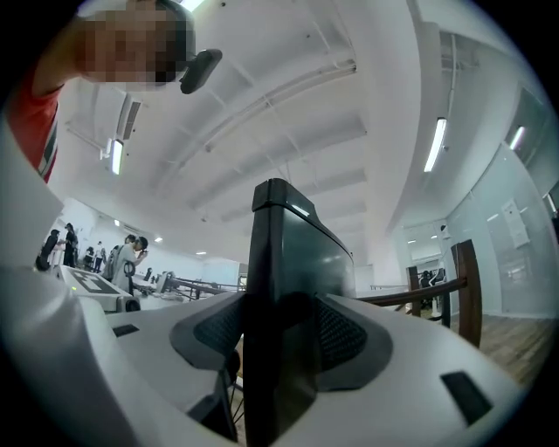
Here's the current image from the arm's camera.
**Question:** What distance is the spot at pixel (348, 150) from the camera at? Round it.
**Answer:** around 257 centimeters

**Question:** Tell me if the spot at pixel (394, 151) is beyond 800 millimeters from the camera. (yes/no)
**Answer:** yes

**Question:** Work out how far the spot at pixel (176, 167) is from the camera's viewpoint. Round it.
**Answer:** around 266 centimeters

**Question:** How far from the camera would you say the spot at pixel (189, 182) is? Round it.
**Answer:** around 340 centimeters

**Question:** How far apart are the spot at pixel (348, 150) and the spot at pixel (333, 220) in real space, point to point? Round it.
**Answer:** around 312 centimeters

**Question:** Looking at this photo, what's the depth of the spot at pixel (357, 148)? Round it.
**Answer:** around 248 centimeters

